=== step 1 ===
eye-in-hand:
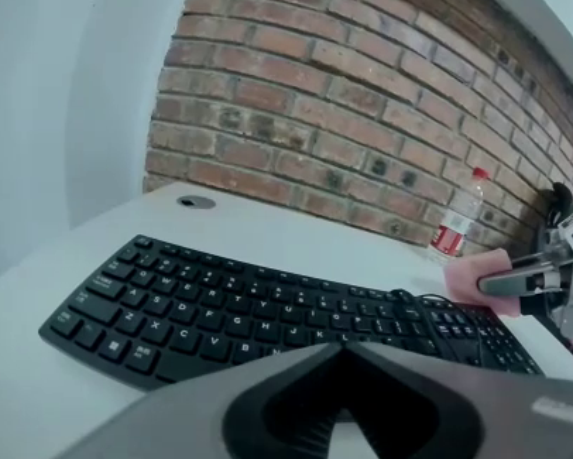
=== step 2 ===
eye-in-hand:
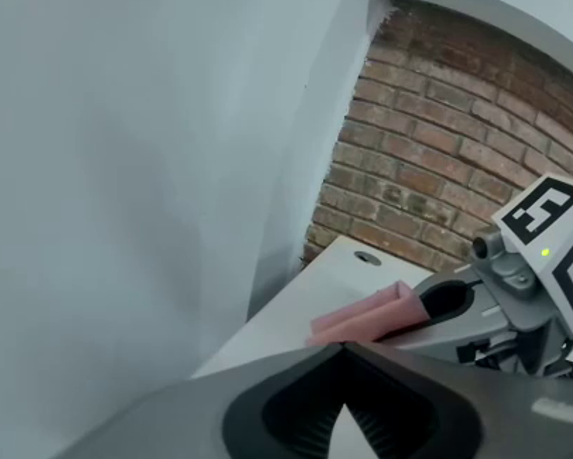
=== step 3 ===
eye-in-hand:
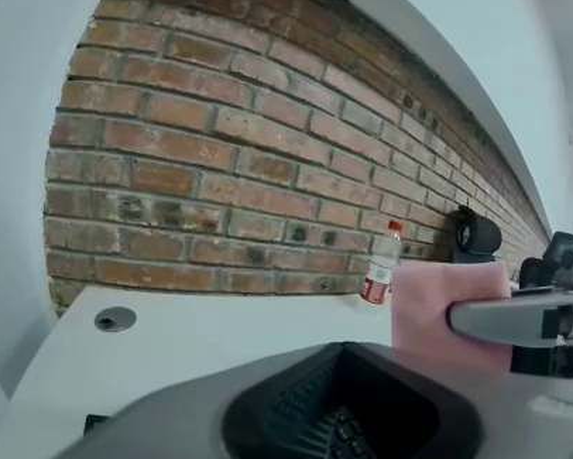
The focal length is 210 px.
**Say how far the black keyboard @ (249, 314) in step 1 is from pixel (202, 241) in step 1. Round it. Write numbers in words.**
Six inches

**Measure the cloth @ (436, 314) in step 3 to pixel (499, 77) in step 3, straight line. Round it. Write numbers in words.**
Thirty-two inches

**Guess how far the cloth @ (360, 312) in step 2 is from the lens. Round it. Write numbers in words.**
Six inches

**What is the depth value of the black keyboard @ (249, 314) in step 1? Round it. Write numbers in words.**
Six inches

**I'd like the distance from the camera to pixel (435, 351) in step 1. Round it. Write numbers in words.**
Five inches

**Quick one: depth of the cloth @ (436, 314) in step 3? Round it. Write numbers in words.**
Five inches

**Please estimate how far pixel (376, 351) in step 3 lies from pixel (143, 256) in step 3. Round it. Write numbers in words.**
Seventeen inches

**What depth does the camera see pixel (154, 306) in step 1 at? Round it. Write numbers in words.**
Five inches

